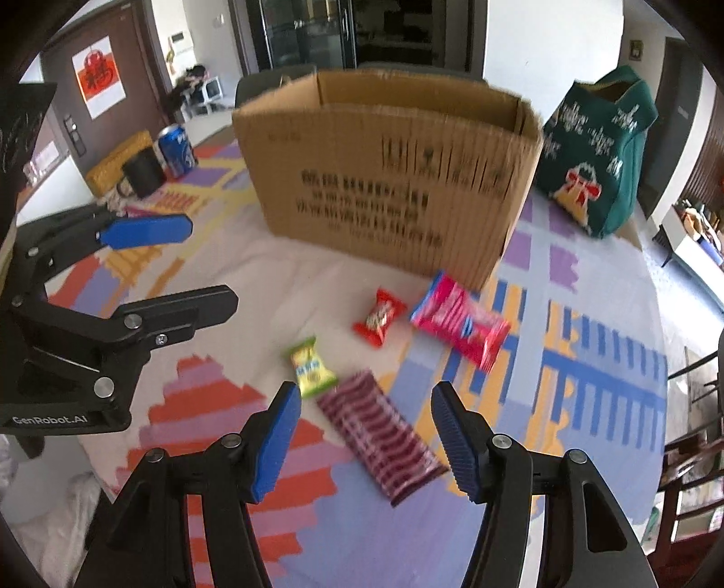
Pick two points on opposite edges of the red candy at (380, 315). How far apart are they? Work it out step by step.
Real size ≈ 4.1 cm
Edges: (365, 338), (394, 296)
Apparent size = √((394 - 365)² + (338 - 296)²) = 51 px
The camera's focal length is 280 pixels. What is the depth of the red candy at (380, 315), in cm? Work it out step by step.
Distance from the camera = focal length · real size / apparent size = 280 · 4.1 / 51 = 22.5 cm
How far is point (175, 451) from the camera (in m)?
0.173
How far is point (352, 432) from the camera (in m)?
0.178
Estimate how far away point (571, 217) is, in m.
0.294
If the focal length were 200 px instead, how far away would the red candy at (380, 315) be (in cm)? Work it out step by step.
Distance from the camera = focal length · real size / apparent size = 200 · 4.1 / 51 = 16.1 cm
